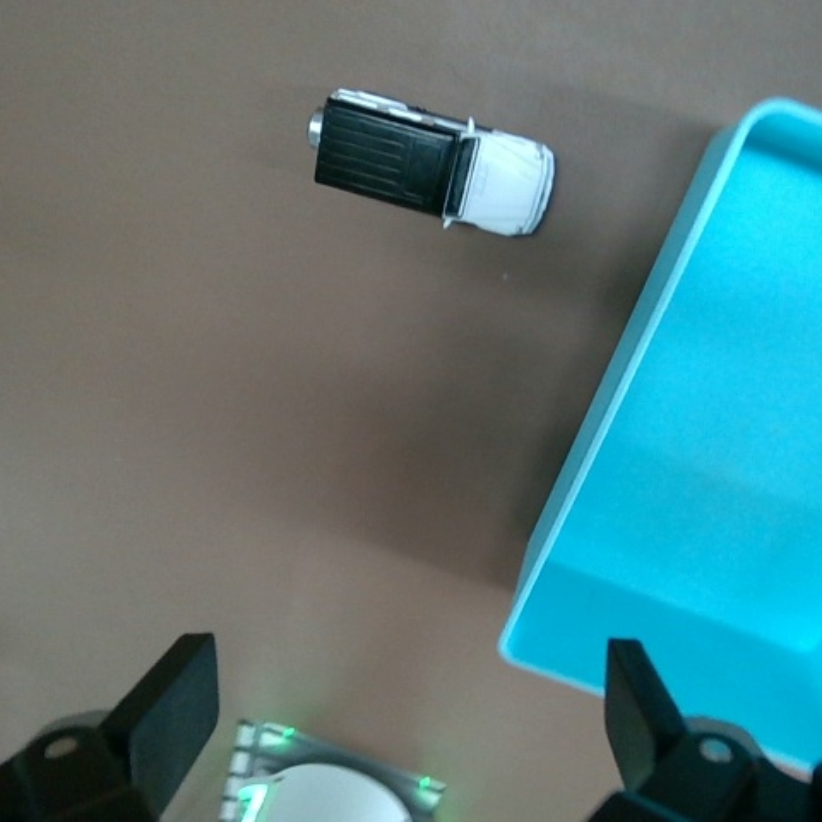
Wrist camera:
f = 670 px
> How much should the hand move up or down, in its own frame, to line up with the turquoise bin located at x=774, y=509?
Shift 1.4 inches down.
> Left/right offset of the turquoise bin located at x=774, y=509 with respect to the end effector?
It comes to 8.7 inches right.
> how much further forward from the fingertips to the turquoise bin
The turquoise bin is 10.5 inches ahead.
